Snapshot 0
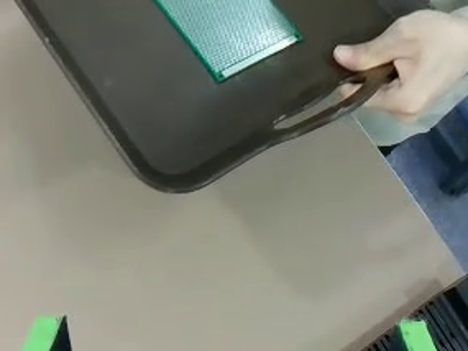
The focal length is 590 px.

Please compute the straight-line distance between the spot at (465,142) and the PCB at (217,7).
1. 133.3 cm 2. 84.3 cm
1
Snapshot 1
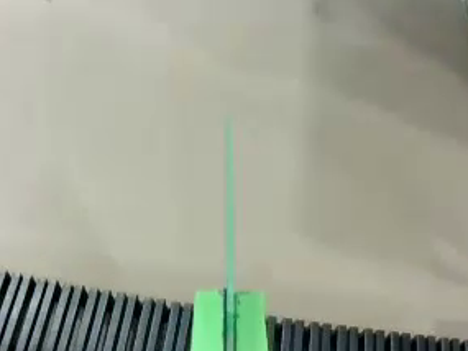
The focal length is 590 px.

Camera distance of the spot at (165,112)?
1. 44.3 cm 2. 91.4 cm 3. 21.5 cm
1
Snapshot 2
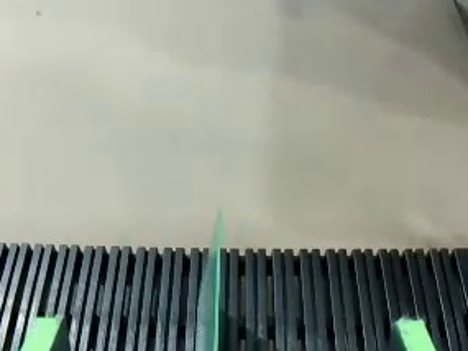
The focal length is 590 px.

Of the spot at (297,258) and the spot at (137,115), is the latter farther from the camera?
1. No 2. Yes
2
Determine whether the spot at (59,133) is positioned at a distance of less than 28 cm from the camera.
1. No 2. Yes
1
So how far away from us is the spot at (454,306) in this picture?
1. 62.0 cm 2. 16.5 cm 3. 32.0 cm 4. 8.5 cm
3
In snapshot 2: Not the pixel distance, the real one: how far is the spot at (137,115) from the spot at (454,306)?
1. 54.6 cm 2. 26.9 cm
2
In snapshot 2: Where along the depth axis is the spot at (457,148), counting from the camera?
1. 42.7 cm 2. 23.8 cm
1
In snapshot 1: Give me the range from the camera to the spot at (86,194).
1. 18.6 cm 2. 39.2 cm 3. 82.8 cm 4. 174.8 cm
2
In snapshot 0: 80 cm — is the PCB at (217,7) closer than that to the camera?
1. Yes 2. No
1
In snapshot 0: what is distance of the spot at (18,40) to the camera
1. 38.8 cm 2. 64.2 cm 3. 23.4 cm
2
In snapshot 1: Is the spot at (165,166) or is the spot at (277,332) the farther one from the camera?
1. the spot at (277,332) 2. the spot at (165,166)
2
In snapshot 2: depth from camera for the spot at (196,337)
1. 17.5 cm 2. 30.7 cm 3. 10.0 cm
2
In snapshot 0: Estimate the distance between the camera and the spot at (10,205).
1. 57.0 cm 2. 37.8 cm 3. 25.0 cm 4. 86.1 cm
1
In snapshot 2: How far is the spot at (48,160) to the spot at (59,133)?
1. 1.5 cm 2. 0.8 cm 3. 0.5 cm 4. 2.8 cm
4
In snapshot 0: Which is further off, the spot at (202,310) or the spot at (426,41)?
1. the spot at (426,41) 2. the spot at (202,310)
2
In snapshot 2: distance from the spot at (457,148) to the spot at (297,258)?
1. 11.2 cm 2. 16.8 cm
2
